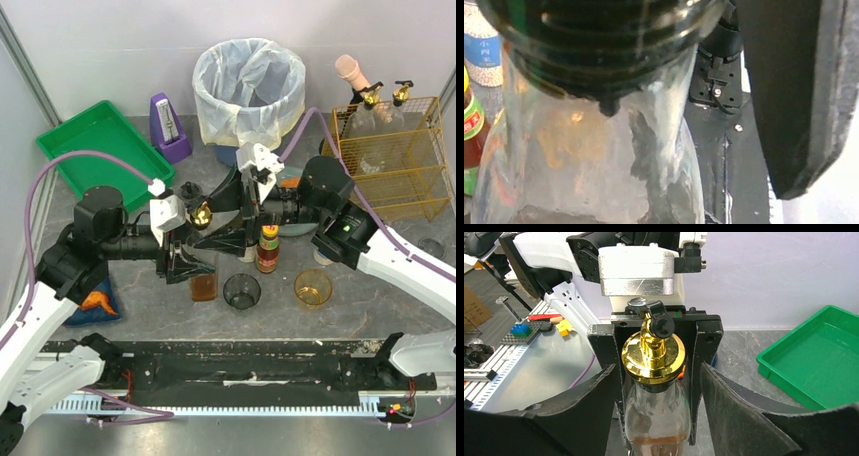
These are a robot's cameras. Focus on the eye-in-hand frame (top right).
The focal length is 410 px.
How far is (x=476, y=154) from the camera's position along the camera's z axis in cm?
32.9

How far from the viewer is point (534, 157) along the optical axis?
0.239ft

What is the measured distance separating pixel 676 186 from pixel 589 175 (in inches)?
0.83

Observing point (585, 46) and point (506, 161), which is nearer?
point (585, 46)

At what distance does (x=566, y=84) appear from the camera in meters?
0.060

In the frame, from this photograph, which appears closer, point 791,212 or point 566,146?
point 566,146

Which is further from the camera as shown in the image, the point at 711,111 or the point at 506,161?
the point at 711,111

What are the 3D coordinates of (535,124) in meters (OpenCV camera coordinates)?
(-0.022, 0.002, 0.068)

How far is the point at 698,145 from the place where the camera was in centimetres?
51.0

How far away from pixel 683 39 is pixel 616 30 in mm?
10

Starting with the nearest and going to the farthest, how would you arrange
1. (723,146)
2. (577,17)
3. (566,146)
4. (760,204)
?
(577,17)
(566,146)
(760,204)
(723,146)

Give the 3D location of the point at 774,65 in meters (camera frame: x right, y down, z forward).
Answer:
(0.018, -0.007, 0.070)

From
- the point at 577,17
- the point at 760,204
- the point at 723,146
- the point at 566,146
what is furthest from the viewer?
the point at 723,146

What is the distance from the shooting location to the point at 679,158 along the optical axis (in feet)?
0.280

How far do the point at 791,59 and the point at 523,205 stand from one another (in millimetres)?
56

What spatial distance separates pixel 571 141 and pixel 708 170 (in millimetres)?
436

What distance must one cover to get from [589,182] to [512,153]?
16 mm

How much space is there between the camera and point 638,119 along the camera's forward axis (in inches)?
2.73

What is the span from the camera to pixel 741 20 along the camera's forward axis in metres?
0.083

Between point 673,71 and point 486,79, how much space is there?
461mm

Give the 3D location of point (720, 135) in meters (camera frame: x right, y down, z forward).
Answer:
(0.071, 0.031, 0.526)

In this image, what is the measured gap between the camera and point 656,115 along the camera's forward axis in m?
0.070

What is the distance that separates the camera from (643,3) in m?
0.050
